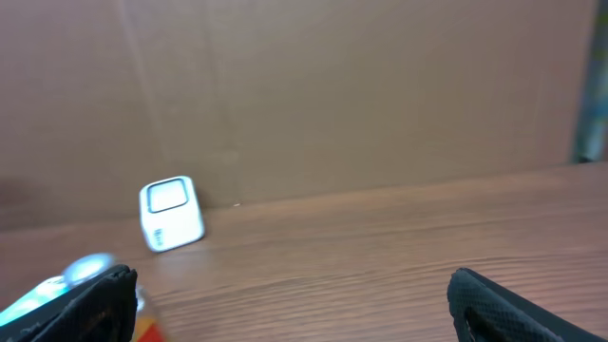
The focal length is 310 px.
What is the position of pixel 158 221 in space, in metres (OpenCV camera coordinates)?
(-0.239, 0.087, 0.512)

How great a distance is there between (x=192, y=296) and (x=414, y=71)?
515 mm

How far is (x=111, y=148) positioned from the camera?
637 millimetres

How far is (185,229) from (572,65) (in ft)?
2.416

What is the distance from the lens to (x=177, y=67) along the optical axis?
0.574m

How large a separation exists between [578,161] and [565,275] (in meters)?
0.374

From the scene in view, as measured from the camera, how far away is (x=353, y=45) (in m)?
0.546

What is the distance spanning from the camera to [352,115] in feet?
1.931

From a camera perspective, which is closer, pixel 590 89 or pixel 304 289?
pixel 304 289

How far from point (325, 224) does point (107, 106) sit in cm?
48.5

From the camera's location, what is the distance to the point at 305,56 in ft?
1.827

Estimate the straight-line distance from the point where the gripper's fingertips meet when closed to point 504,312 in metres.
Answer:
0.053

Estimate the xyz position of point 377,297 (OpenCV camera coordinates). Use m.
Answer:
(0.089, 0.149, 0.358)

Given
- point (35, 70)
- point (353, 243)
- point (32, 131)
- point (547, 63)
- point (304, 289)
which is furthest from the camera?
point (32, 131)

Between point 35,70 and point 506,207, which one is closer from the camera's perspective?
point 506,207

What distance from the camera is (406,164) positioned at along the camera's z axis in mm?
617

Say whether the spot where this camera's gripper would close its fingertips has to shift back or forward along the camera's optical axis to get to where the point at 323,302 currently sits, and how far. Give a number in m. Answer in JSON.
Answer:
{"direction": "forward", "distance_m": 0.269}

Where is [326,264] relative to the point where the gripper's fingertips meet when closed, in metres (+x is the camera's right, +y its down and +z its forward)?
(0.035, 0.097, 0.333)

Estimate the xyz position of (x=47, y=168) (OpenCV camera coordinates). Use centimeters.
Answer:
(-55.2, -0.3, 66.2)

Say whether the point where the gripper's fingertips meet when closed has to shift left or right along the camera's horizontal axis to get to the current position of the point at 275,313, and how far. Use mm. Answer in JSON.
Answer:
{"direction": "left", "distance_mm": 30}

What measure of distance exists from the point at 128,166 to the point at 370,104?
51.4 centimetres

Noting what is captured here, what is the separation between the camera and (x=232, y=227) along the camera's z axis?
570 mm

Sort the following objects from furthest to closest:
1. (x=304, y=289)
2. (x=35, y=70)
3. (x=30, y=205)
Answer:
(x=30, y=205) → (x=35, y=70) → (x=304, y=289)

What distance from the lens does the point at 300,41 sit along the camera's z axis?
1.799 feet

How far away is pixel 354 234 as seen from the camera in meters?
0.489

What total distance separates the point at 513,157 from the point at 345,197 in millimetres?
339
